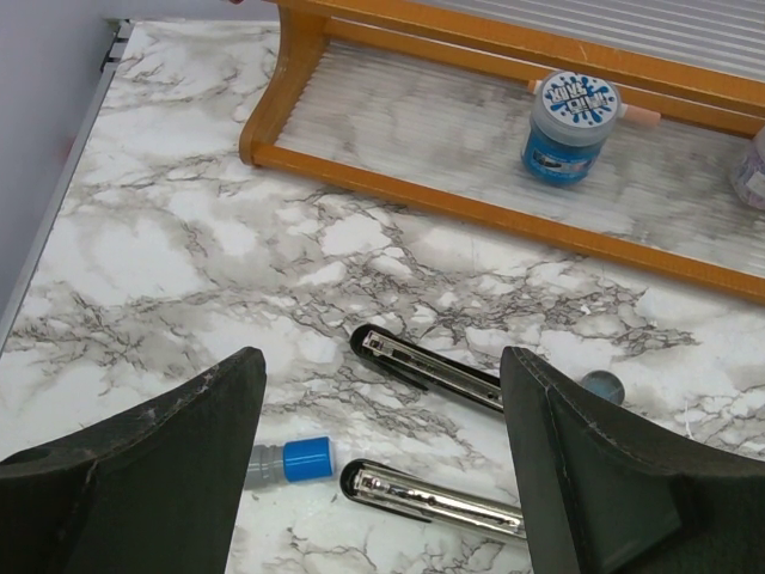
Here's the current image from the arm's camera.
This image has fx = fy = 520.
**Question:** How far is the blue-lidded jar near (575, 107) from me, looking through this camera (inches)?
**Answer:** 15.7

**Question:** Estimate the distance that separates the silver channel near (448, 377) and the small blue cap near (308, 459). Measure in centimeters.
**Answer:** 11.1

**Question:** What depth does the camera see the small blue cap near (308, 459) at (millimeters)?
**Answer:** 346

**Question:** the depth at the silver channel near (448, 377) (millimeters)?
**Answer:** 368

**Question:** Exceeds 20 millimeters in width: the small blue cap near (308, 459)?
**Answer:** yep

